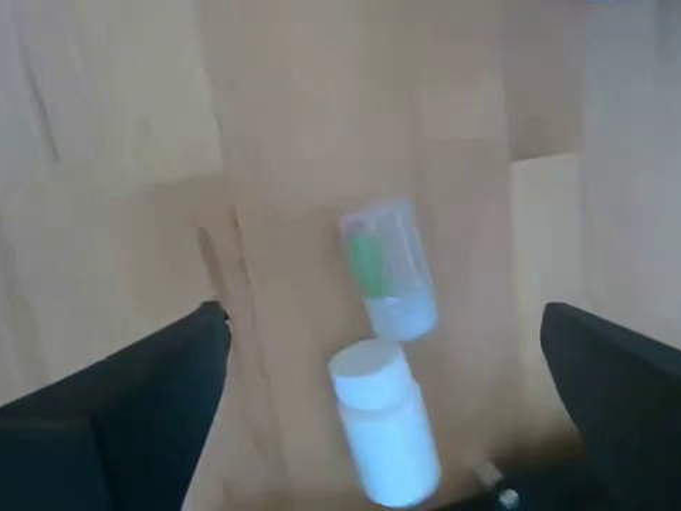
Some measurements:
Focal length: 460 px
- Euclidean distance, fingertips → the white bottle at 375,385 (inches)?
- About 3.9 in.
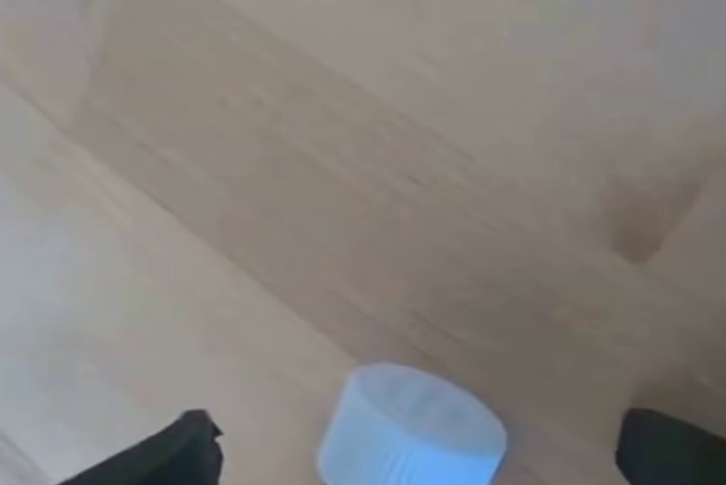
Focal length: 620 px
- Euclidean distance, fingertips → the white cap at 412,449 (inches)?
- About 0.7 in.
